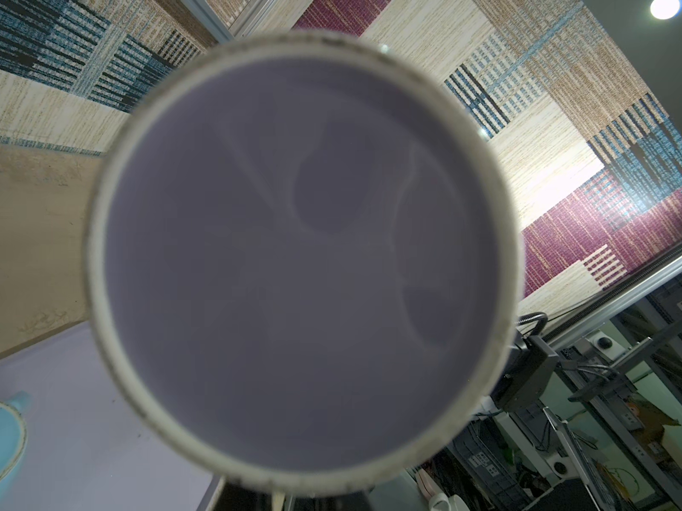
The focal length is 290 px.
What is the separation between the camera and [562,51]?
615mm

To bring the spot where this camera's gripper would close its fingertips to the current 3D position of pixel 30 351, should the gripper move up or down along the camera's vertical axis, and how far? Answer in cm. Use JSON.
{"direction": "down", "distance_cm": 5.4}

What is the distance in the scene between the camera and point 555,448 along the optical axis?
29.21 inches

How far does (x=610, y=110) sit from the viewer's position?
635mm

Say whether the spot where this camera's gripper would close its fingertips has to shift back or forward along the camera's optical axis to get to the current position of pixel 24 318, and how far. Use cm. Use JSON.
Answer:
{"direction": "forward", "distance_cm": 20.9}

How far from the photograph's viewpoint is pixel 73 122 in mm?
509

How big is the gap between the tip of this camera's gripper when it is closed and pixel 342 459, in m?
0.034

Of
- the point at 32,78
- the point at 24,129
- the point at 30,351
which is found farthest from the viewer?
the point at 24,129

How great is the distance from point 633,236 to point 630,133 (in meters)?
0.204

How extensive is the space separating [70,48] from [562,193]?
3.220 feet

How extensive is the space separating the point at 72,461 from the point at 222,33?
0.694 meters

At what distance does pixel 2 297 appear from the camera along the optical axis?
29.6 centimetres

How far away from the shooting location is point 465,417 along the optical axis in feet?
0.219

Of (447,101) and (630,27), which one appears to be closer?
(447,101)

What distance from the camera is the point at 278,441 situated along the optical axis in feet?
0.207

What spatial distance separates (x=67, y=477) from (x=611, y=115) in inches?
39.88

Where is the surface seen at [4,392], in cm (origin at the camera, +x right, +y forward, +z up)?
(-33.6, 25.4, -12.9)

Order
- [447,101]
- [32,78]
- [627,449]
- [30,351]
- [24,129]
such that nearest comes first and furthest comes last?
[447,101] < [30,351] < [32,78] < [24,129] < [627,449]

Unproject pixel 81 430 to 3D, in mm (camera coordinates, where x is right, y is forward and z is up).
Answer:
(-284, 289, -179)

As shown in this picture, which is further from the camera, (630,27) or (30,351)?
(630,27)

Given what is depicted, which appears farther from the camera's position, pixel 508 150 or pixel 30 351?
pixel 508 150

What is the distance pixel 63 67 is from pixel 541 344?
834 millimetres

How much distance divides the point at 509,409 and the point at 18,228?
734 millimetres

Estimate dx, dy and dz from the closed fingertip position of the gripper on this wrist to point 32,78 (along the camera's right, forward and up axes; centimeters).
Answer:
(-48.7, 30.6, 31.5)

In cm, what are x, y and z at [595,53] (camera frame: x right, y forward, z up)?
(49.7, 61.2, 37.5)

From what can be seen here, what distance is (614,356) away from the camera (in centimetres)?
68.4

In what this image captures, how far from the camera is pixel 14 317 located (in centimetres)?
29.6
